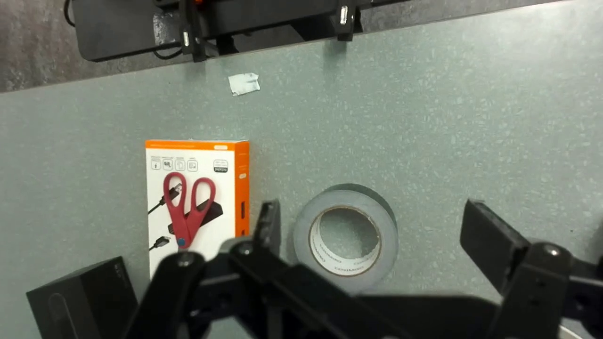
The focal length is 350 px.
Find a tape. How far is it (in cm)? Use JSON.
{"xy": [354, 273], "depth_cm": 40.0}
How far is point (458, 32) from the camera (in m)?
0.378
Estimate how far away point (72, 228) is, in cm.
55.2
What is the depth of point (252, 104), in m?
0.450
